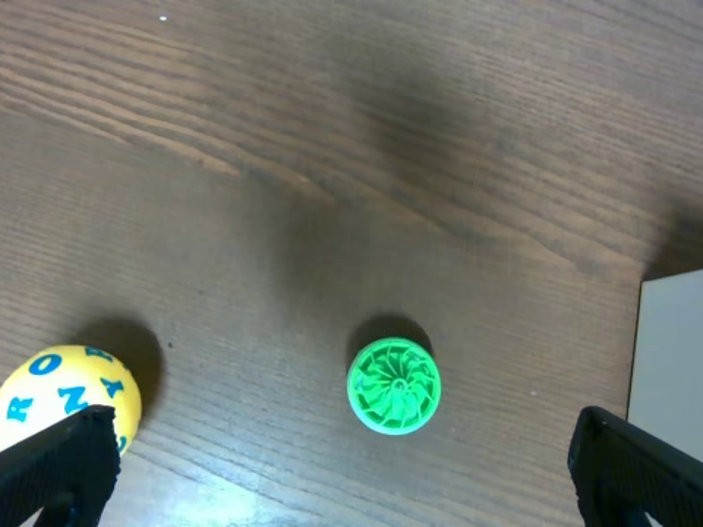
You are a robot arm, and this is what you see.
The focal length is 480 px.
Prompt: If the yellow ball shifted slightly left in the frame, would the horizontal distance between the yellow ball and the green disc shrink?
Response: No.

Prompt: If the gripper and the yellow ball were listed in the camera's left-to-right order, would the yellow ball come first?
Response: Yes.

